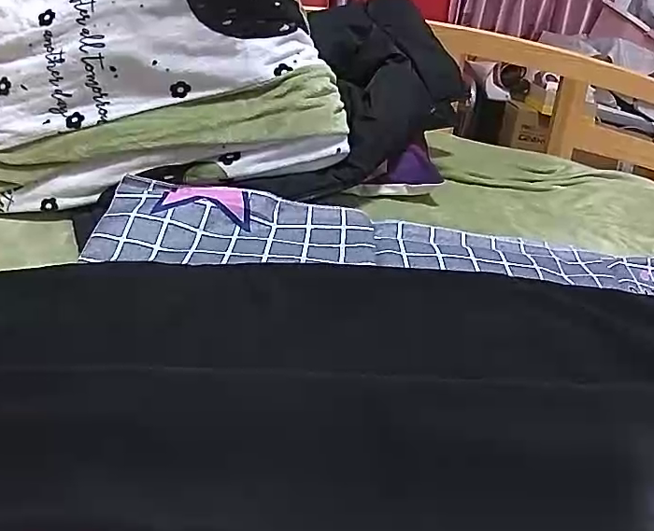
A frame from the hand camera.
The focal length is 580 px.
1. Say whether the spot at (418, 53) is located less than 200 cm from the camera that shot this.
Yep
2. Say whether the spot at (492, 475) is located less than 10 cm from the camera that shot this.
Nope
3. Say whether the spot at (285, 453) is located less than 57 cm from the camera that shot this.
Yep
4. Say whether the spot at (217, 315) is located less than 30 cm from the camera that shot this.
Nope
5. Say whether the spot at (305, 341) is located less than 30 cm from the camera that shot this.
Nope
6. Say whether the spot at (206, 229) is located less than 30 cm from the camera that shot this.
Nope
